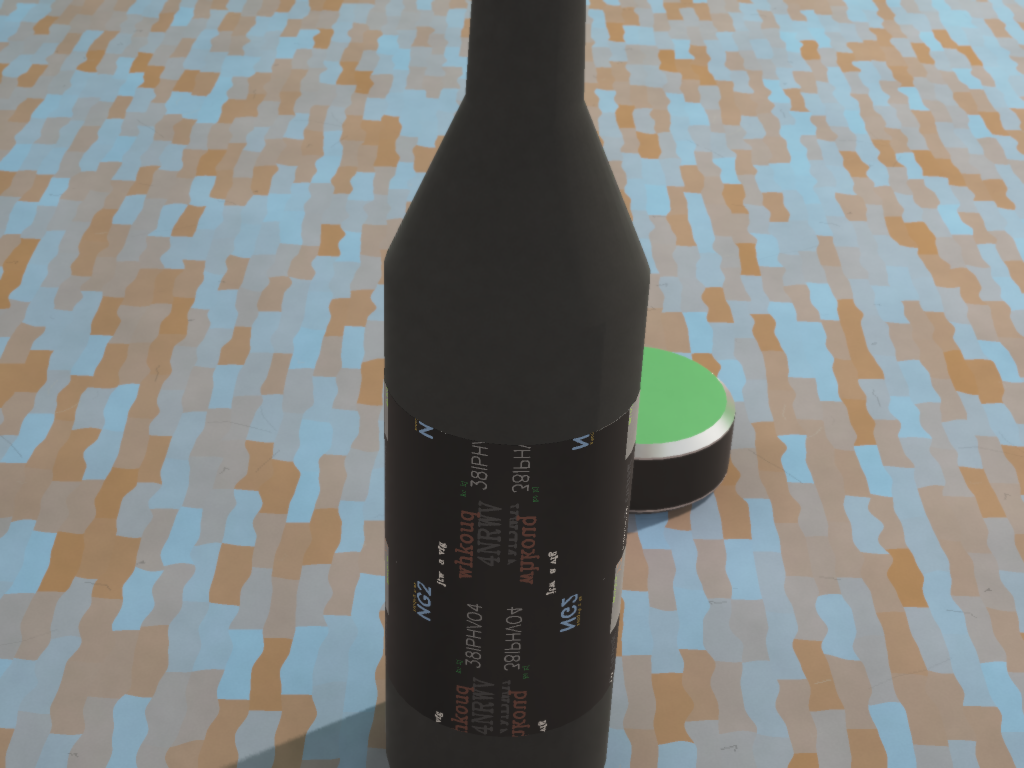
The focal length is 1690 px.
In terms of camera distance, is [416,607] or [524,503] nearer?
[524,503]

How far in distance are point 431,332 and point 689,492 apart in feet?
0.85

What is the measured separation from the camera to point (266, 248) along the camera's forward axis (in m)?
0.88

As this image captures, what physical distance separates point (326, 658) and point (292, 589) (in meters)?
0.04

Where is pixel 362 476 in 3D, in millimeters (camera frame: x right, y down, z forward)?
(-63, 39, 711)

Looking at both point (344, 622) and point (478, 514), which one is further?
point (344, 622)

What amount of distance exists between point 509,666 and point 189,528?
0.691 feet

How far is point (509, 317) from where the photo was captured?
0.45m

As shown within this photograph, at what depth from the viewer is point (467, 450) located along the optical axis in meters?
0.47

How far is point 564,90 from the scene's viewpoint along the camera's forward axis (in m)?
0.44

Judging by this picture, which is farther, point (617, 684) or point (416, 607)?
point (617, 684)

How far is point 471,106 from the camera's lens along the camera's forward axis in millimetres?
447

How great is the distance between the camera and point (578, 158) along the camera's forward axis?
447mm

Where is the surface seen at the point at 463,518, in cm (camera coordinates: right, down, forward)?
(-1.4, 3.9, 48.4)

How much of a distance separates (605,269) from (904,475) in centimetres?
31.4

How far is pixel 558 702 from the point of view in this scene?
52.5 cm

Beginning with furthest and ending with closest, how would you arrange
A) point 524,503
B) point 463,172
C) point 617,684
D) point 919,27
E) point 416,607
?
point 919,27
point 617,684
point 416,607
point 524,503
point 463,172

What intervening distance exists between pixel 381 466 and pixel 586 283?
11.13 inches

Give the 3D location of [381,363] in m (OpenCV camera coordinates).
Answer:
(-0.061, -0.010, 0.788)

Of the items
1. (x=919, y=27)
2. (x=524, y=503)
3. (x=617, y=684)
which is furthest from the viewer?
(x=919, y=27)

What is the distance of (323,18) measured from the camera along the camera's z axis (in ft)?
3.84

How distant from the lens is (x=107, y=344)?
2.602 feet

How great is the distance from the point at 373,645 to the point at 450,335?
0.20 m
